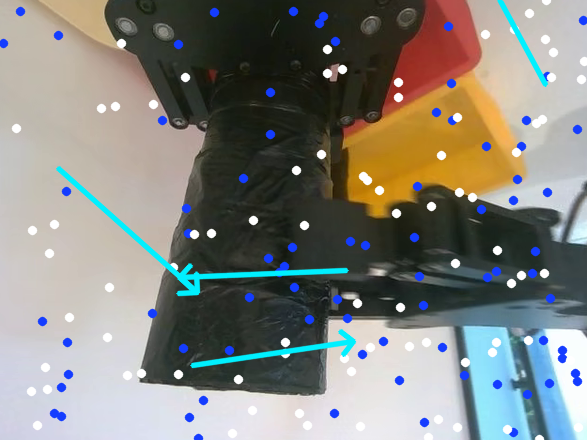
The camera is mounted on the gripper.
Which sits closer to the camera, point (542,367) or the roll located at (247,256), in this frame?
roll located at (247,256)
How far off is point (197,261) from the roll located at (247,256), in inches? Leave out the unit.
0.5
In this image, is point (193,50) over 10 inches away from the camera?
No
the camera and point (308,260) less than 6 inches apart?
Yes
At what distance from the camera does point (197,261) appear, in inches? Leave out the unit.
3.8
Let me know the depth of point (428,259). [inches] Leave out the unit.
3.3
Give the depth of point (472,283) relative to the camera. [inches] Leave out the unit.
3.9
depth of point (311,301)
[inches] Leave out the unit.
3.8
